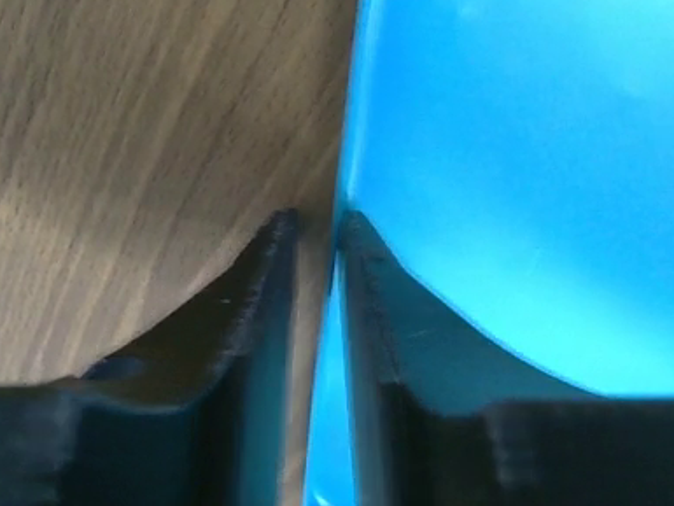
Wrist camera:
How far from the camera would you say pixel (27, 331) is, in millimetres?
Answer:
Pixel (27, 331) sits about 157 mm away.
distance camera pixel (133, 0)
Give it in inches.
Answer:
Roughly 4.7 in.
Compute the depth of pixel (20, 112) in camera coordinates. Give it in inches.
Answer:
That's 5.1 in.
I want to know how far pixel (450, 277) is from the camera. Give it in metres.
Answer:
Maybe 0.150 m.
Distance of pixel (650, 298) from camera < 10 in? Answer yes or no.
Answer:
Yes
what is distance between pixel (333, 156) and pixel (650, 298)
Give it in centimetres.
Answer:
Around 8.1 cm, point to point.
